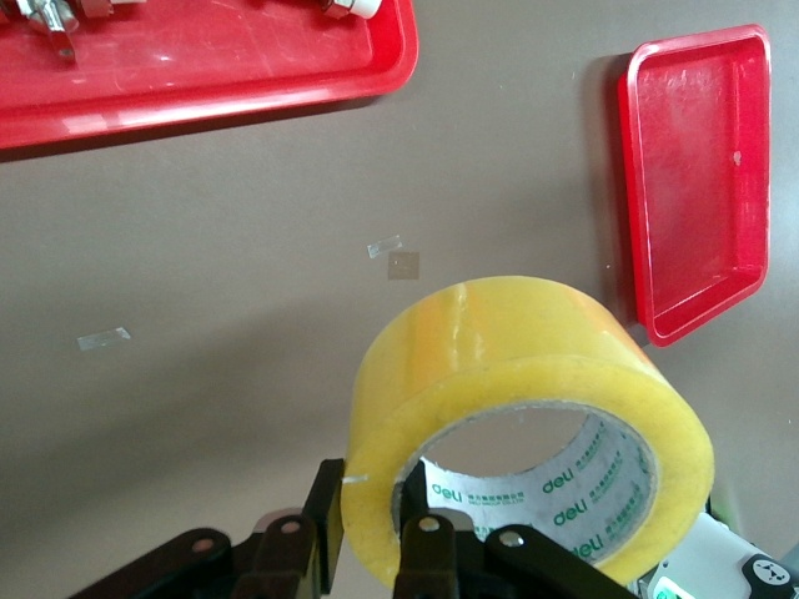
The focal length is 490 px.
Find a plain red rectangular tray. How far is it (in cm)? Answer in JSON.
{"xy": [694, 92], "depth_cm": 59.0}
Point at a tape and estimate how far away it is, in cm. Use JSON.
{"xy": [503, 343], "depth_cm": 12.6}
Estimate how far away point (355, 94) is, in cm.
34.9
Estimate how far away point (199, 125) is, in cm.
32.5
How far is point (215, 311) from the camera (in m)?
0.349
